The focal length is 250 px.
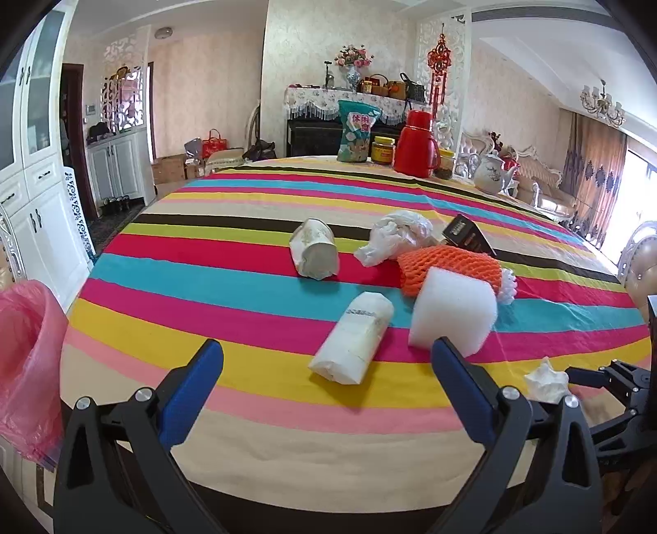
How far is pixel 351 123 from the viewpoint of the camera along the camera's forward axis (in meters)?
0.77

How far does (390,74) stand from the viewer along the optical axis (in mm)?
2196

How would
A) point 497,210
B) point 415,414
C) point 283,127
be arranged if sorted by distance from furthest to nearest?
point 283,127, point 497,210, point 415,414

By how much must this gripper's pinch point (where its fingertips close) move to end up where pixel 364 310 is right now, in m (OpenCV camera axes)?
(0.031, -0.001, 0.082)

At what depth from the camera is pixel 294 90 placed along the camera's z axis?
1927mm

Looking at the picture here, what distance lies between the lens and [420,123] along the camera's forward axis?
2.305 feet

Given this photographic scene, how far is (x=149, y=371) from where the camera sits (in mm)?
165

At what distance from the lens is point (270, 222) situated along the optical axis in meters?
0.41

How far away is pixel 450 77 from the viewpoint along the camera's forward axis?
5.845 ft

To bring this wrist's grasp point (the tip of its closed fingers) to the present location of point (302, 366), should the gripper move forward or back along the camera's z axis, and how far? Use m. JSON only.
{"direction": "forward", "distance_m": 0.064}

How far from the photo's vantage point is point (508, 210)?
2.097 ft

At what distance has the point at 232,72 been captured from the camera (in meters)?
2.76

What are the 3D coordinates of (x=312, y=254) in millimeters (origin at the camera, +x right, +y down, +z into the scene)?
(-16, -16, 271)

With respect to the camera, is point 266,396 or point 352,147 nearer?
point 266,396

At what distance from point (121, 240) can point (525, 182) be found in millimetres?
4280

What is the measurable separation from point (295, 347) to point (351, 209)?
1.095 feet

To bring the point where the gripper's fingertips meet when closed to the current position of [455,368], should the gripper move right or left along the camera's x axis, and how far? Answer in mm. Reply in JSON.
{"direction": "right", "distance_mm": 50}

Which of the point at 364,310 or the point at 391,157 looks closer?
the point at 364,310

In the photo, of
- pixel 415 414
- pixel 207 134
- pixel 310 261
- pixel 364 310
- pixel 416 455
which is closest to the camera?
pixel 416 455

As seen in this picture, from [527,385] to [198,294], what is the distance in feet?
1.17

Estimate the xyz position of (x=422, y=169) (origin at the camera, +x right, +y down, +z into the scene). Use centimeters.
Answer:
(32.1, -34.1, 76.8)

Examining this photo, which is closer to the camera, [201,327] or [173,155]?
[201,327]

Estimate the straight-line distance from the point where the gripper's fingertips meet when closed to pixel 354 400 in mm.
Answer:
77

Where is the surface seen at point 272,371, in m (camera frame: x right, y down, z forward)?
(-0.044, 0.080, 0.187)

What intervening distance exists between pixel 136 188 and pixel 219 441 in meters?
3.32

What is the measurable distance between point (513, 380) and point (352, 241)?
0.28 m

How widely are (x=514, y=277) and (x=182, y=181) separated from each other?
403.9 cm
